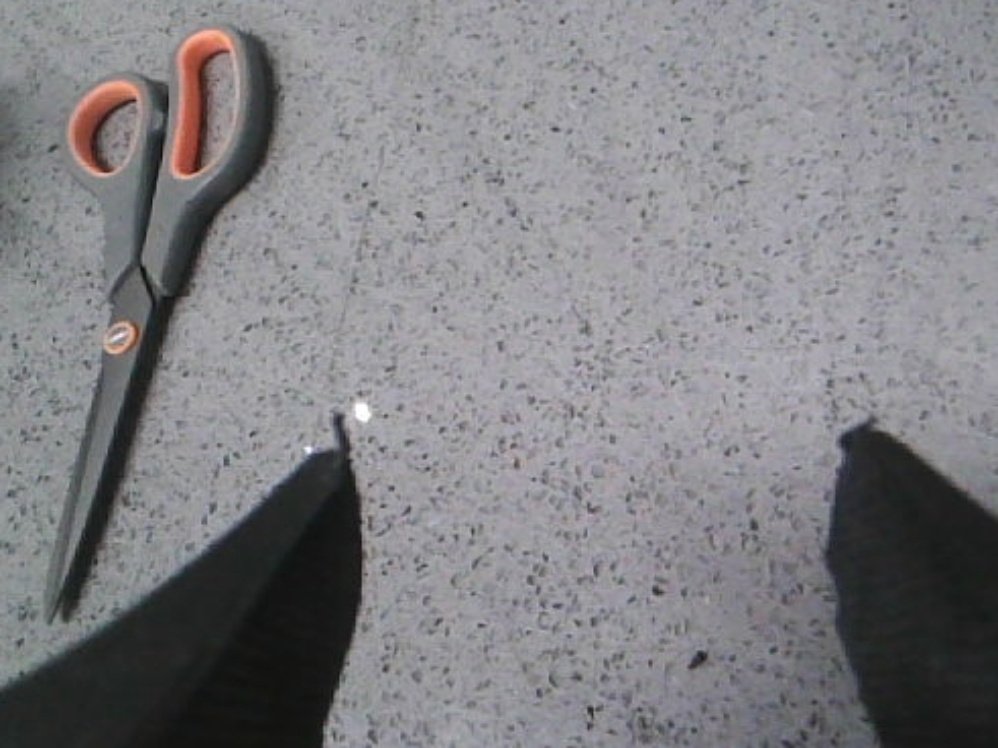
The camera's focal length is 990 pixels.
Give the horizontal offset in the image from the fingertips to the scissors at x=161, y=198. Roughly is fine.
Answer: left by 14 cm
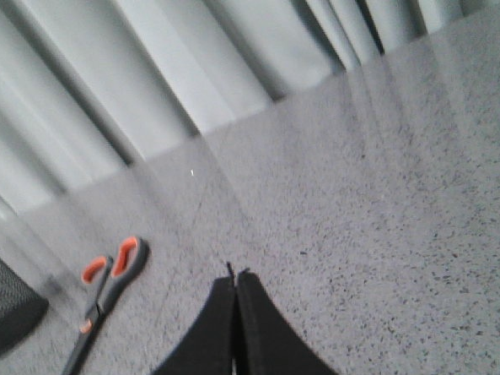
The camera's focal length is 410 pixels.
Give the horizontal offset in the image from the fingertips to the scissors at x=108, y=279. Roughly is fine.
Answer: left by 12 cm
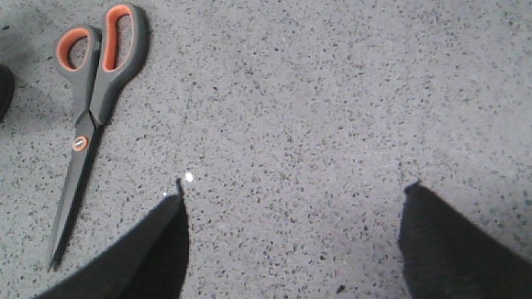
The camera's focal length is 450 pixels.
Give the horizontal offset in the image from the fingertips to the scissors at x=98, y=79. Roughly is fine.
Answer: left by 14 cm
